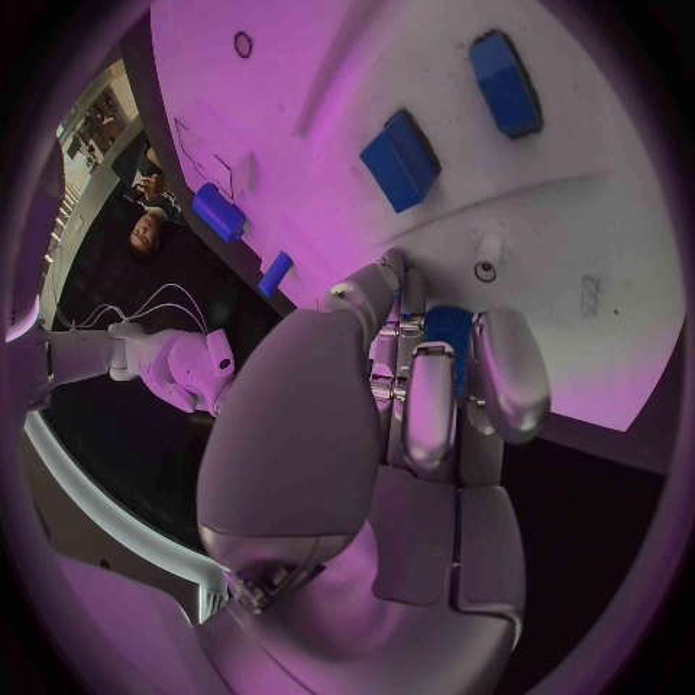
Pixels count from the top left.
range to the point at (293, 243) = 0.160 metres
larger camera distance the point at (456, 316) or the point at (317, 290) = the point at (317, 290)
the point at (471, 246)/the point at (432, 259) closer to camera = the point at (471, 246)
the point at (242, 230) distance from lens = 0.224 metres
